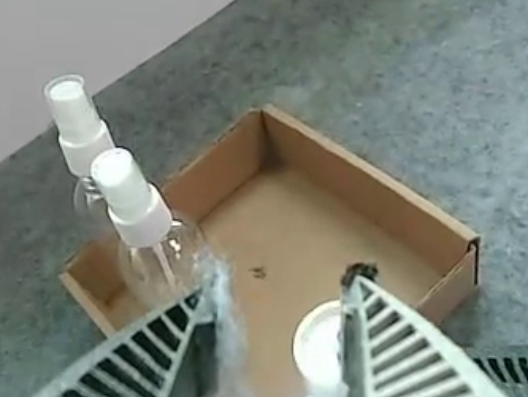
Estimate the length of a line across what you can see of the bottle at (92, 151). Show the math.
True span ≈ 2.1 cm
Edge pixels: (65, 158), (113, 146)
Apparent span = √((113 − 65)² + (158 − 146)²) = 49 px
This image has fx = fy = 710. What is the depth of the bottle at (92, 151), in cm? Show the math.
Depth = focal length × true span / apparent span = 710 × 2.1 / 49 = 30.4 cm
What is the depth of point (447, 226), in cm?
32.7
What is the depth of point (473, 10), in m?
0.476
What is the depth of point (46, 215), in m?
0.466
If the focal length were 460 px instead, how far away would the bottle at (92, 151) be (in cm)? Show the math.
Depth = focal length × true span / apparent span = 460 × 2.1 / 49 = 19.7 cm
